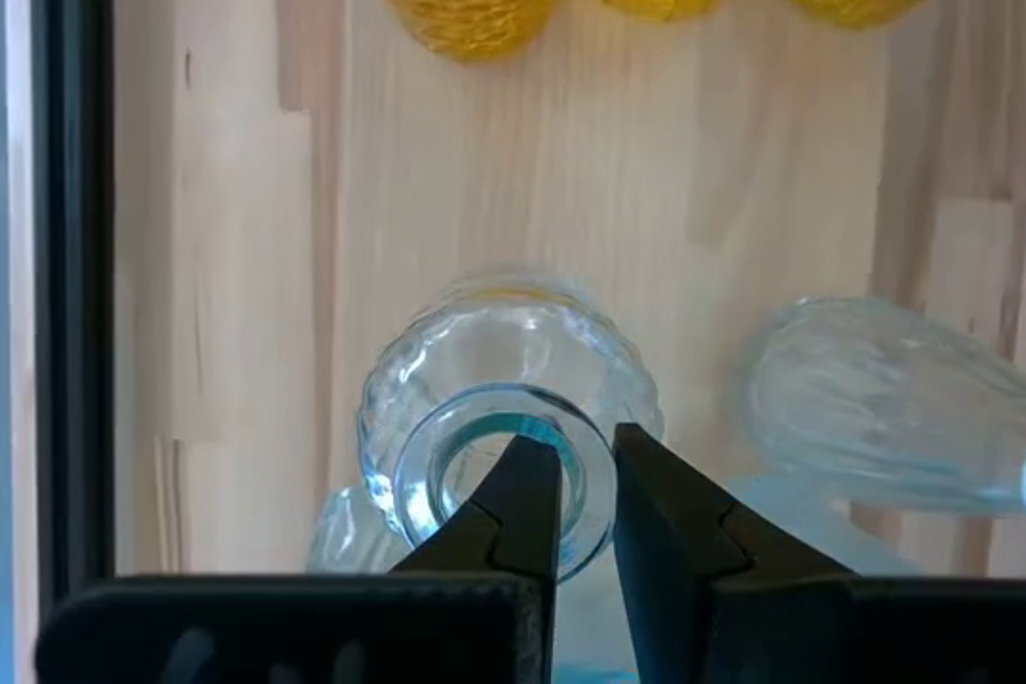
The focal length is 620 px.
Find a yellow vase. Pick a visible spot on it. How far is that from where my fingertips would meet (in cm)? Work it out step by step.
Where the fingertips would meet: at (591, 454), depth ≈ 11.0 cm
Yellow vase: at (474, 29), depth ≈ 21.0 cm
Ahead = object depth − fingertip depth = 21.0 − 11.0 = 10.0 cm
Right of the fingertips ≈ -3.1 cm
Down from the fingertips ≈ -12.8 cm
Total distance = √(ahead² + right² + down²) = √(10.0² + (-3.1)² + (-12.8)²) = 16.5 cm
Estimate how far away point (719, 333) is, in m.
0.230
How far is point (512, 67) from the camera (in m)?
0.220
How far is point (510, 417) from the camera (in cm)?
10.9
